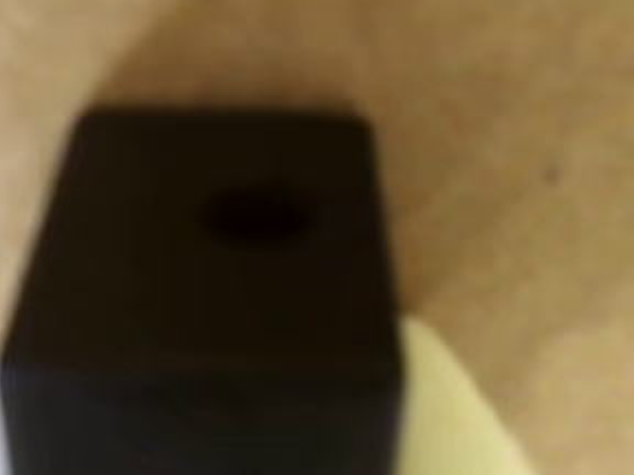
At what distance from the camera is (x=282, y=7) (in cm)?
7.2

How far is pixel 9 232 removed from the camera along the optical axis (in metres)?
0.080

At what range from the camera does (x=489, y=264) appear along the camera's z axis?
3.24 inches

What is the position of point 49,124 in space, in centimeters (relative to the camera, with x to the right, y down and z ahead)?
(-1.1, -0.5, 7.6)

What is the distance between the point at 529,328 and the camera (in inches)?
3.36

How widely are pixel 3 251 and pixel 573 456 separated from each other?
0.097 ft

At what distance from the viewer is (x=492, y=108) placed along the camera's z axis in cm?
7.6

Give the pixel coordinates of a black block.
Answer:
(201,286)

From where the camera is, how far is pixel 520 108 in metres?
0.076

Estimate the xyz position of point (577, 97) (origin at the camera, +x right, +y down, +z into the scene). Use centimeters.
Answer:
(1.1, -0.6, 7.6)

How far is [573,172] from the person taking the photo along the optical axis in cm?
7.9

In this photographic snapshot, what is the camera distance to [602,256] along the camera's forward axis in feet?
0.270
